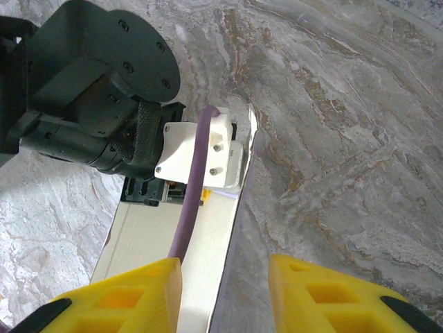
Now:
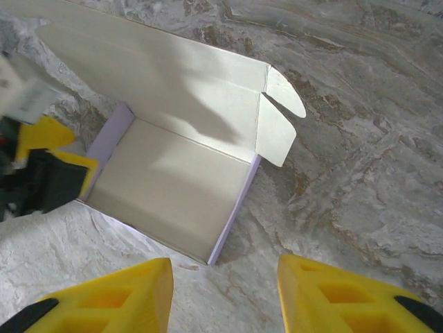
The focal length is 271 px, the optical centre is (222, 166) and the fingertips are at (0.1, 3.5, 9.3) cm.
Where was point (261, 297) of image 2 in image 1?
[244, 279]
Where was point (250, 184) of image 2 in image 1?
[248, 174]
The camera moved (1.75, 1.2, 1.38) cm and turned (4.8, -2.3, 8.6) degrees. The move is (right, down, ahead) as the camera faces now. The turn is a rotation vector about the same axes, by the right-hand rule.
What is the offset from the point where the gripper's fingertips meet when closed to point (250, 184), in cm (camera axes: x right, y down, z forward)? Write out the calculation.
Same point in image 1: (248, 174)
Lens distortion: small, but the point shifts too little to triangulate reliably
Depth by eye ≈ 35.6 cm
Right of the camera = (x - centre x) · depth / focal length = (250 - 222) · 35.6 / 271 = 3.7 cm
Down from the camera = (y - centre y) · depth / focal length = (184 - 166) · 35.6 / 271 = 2.4 cm
From the fingertips = (right, down, depth) - fingertips = (3.7, 2.4, 35.6) - (0.1, 3.5, 9.3) = (3.6, -1.1, 26.3) cm
Is that point where the fingertips would close? no
